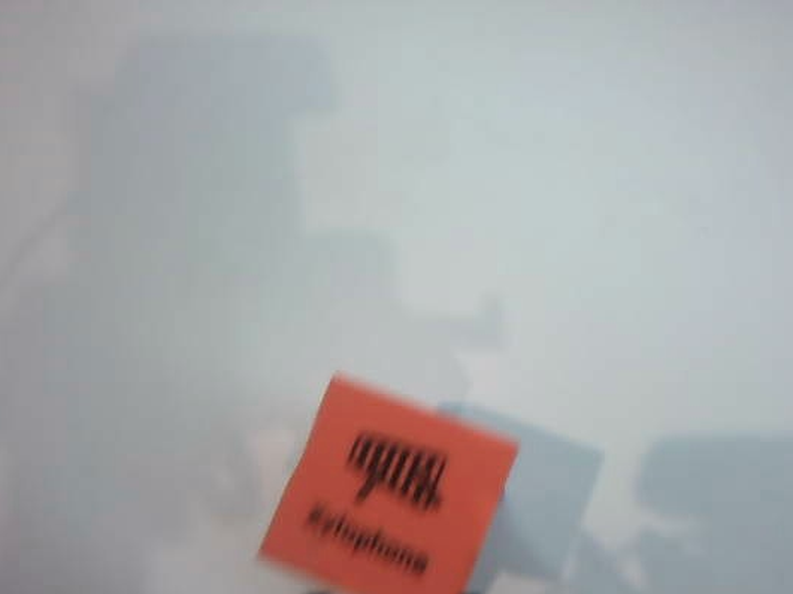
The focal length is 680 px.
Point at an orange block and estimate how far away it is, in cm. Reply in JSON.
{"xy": [395, 488], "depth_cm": 16.5}
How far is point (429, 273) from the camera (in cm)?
27.4
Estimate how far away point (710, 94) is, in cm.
27.2
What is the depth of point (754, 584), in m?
0.249
